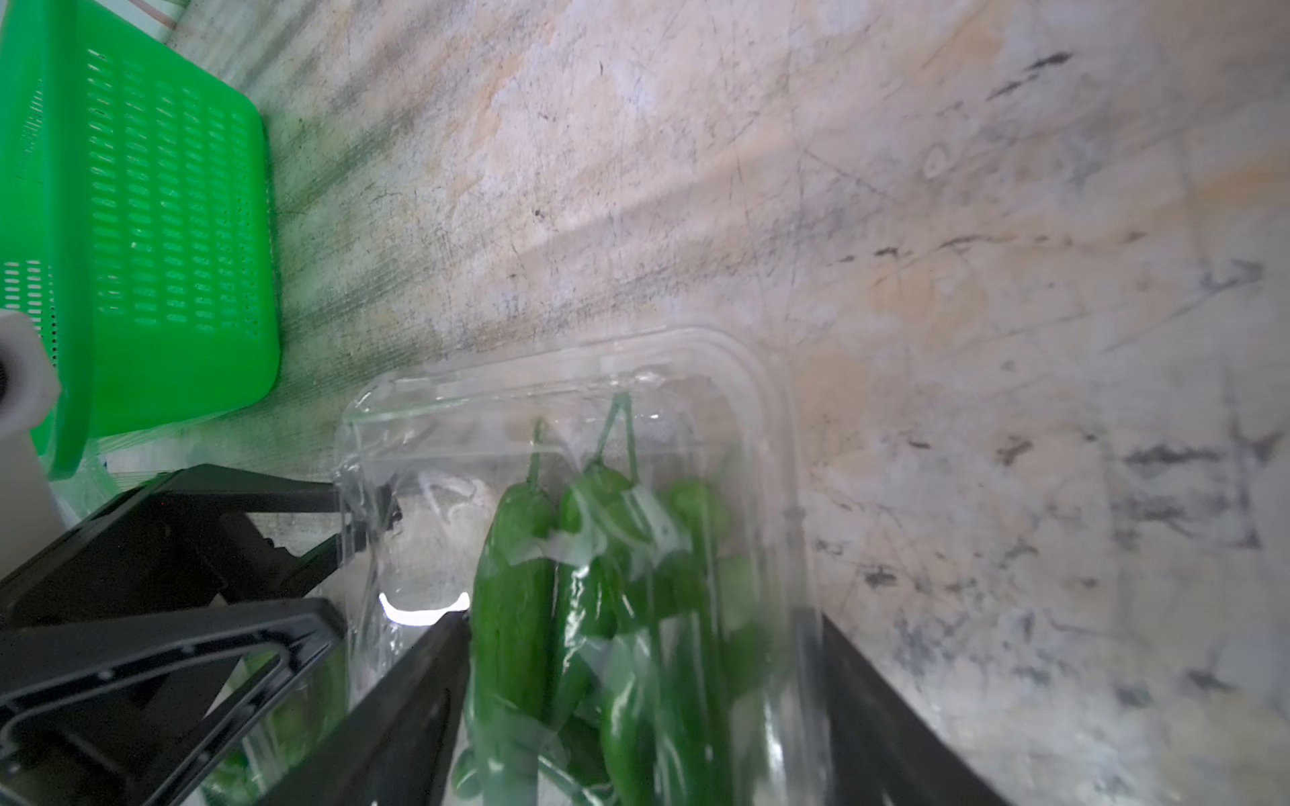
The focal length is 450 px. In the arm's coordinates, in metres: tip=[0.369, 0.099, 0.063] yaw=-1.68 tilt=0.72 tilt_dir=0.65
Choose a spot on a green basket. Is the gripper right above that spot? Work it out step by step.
Green basket: at (136, 266)
Going straight down, the gripper lands at: (723, 564)
Error right in the picture ≈ -0.287 m
Error up in the picture ≈ 0.112 m
Picture right, in the arm's axes = (cos(yaw), sin(yaw)) = (cos(-1.68), sin(-1.68)) = (-0.109, -0.994)
Picture up, in the arm's axes = (-sin(yaw), cos(yaw)) = (0.994, -0.109)
Move = error right × picture right + error up × picture up = -0.287 × (-0.109, -0.994) + 0.112 × (0.994, -0.109) = (0.143, 0.273) m
Goal = tip + move = (0.369, 0.099) + (0.143, 0.273) = (0.512, 0.372) m
Distance to move = √(0.143² + 0.273²) = 0.308 m
Lined up (within 0.02 m)? 0.308 ≥ 0.02, so no
